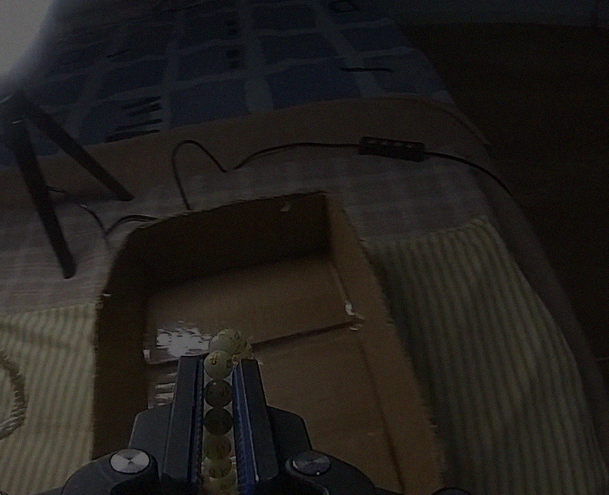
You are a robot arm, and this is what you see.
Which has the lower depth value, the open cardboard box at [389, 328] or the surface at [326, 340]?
open cardboard box at [389, 328]

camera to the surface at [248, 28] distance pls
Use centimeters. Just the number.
83.3

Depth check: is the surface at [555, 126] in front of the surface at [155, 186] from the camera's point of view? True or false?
False

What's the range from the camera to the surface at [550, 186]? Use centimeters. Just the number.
94.7

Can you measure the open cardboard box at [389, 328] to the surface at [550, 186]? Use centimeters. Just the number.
86.5

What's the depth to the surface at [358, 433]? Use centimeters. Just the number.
28.1

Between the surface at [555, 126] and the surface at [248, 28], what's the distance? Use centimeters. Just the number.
83.2

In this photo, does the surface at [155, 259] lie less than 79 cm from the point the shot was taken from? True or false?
True

